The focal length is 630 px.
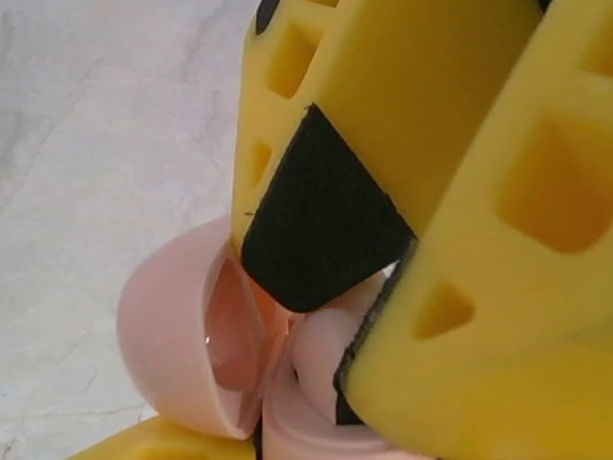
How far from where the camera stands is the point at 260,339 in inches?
3.13

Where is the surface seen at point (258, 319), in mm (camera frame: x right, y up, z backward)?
(-6, -11, -81)

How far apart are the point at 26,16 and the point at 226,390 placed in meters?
0.447

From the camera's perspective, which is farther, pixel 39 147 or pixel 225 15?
pixel 225 15

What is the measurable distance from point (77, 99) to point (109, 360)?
184 millimetres

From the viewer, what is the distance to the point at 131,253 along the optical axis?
0.357m

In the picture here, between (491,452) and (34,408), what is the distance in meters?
0.277

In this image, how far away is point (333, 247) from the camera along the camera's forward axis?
80 millimetres

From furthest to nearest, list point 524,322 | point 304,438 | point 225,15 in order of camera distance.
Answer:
point 225,15
point 304,438
point 524,322

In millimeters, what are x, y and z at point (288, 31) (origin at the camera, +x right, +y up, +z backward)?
(-2, 27, -82)

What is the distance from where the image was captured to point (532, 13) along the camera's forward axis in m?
0.084

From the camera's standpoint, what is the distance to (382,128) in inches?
3.05

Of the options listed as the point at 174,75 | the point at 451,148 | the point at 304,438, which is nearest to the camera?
the point at 304,438

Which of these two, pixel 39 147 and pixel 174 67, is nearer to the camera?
pixel 39 147

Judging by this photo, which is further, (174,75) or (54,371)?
(174,75)

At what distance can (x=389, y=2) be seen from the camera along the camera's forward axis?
7.2cm

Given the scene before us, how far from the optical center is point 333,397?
69 millimetres

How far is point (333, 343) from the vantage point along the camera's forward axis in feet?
0.252

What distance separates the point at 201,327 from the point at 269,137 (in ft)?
0.083

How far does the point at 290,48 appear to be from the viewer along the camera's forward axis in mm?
83

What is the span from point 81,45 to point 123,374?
0.248 metres

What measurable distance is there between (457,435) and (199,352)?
0.087ft

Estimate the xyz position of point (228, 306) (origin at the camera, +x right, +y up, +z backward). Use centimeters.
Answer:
(-0.9, -0.9, -7.6)
